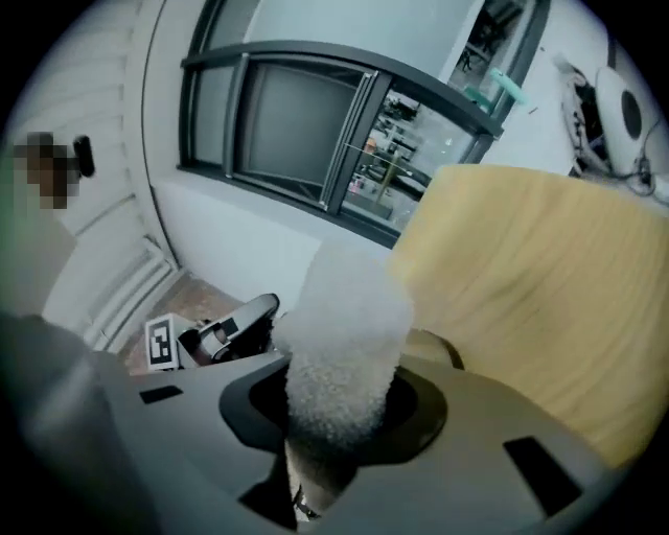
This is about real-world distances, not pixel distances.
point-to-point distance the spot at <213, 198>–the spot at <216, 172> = 33 centimetres.
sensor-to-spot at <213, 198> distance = 75 centimetres.
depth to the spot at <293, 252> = 89 centimetres.
